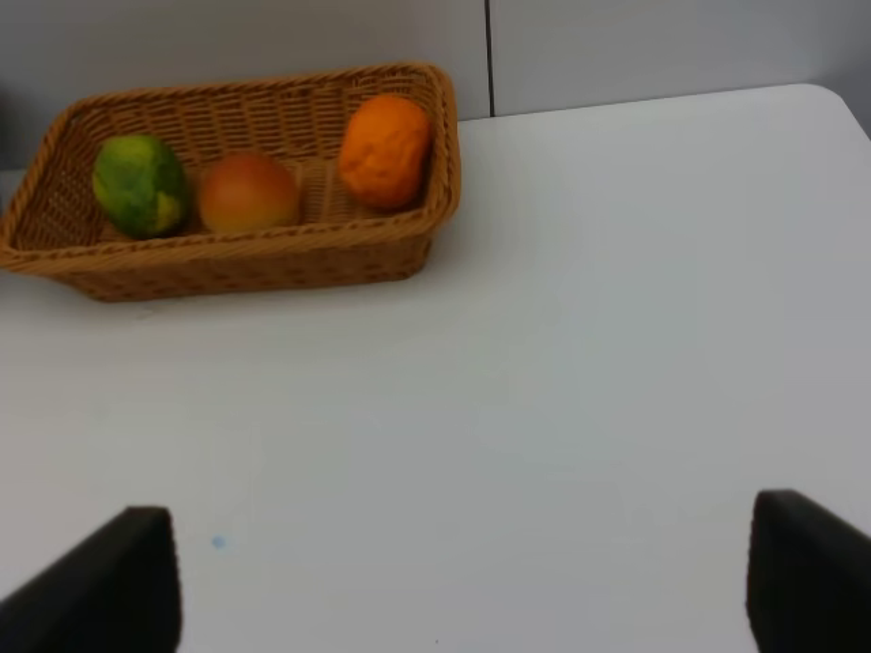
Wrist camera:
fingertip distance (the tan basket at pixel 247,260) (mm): 416
